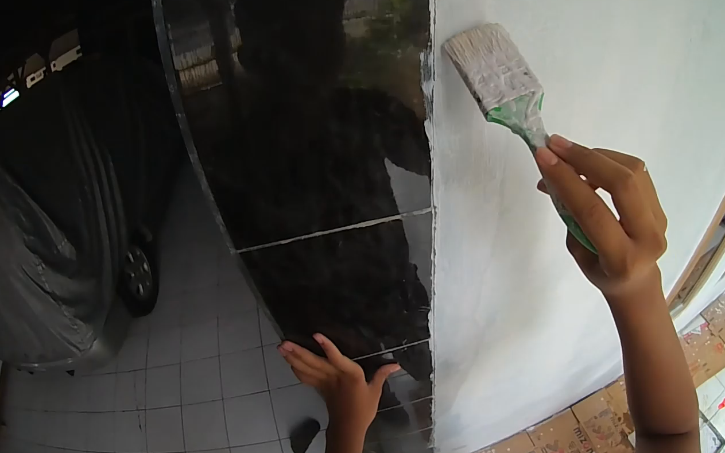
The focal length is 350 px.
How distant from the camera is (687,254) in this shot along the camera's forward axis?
0.657m

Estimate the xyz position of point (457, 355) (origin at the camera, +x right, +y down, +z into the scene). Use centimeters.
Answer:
(15.7, 22.8, 57.1)

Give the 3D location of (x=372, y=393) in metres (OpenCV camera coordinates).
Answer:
(0.005, 0.249, 0.486)

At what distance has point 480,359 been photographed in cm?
61.5

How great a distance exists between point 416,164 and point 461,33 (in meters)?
0.121

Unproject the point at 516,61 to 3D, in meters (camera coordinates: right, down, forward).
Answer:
(0.106, -0.118, 0.213)

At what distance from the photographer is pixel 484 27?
224 millimetres

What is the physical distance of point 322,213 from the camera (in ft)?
1.053

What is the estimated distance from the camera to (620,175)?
0.165m

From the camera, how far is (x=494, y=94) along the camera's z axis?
0.712ft

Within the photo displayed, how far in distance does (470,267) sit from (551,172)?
9.44 inches

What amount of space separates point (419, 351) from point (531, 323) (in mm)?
217

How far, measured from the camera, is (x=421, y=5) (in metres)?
0.217

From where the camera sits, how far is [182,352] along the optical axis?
200.9 cm

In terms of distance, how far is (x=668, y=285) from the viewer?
73.4 centimetres

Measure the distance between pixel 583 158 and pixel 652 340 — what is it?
19.5cm

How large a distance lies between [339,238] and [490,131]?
0.176m
